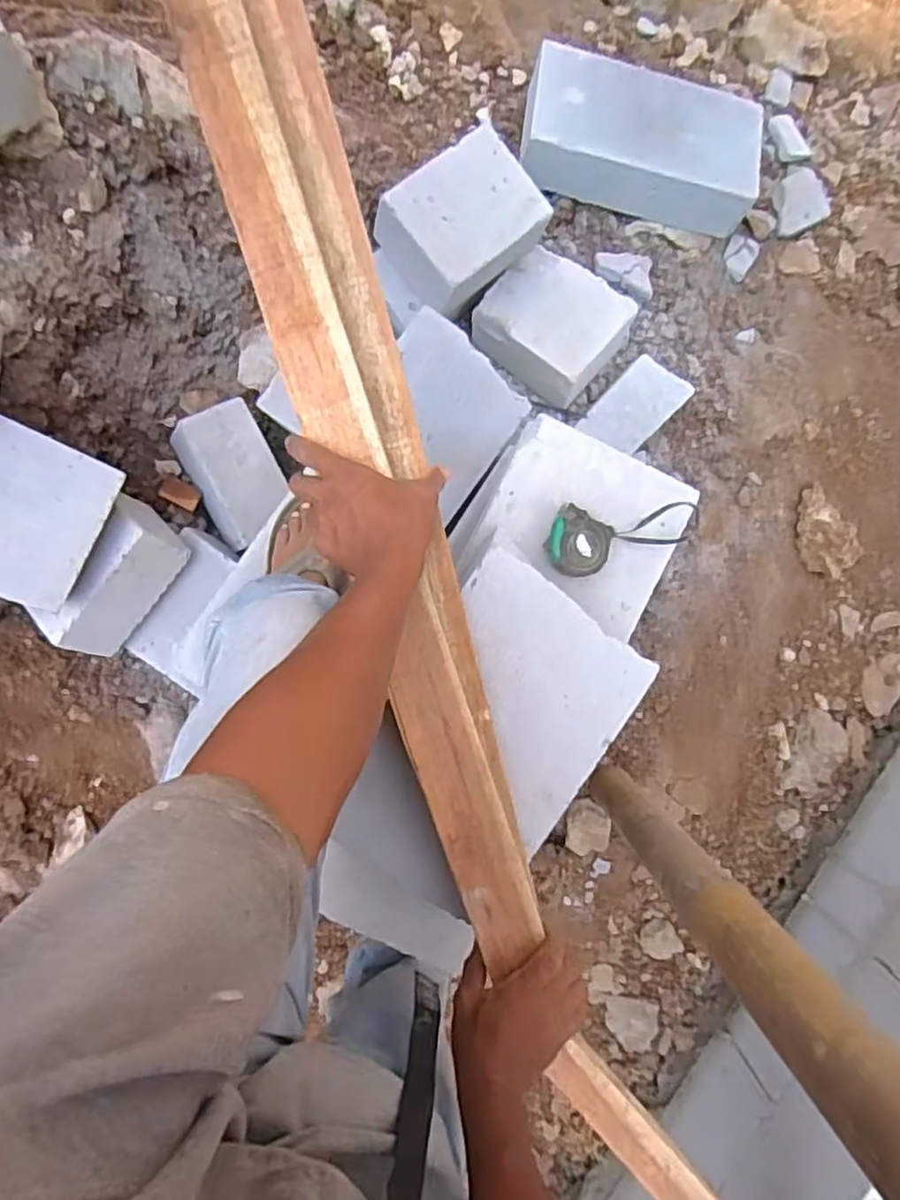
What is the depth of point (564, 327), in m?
1.01
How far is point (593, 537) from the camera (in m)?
0.69
